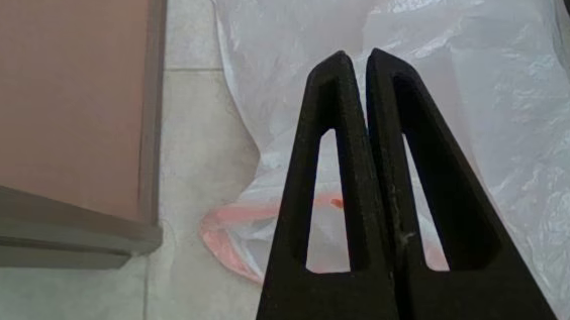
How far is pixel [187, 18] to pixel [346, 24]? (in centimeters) Approx. 20 centimeters
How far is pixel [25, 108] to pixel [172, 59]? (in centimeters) Approx. 35 centimeters
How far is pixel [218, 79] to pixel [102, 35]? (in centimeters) Approx. 21 centimeters
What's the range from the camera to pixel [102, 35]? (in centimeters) Approx. 53 centimeters
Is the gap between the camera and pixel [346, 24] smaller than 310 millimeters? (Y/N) N
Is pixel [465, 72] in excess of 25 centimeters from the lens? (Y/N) Y
